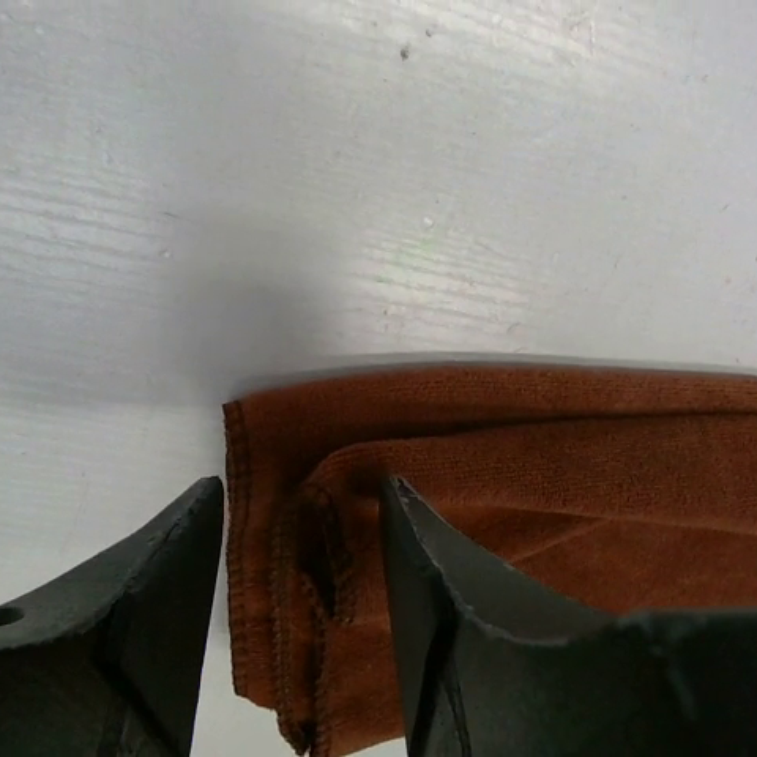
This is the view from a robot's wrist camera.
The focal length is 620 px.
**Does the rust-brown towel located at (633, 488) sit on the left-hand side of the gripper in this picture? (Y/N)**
N.

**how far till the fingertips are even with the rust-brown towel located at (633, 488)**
0.7in.

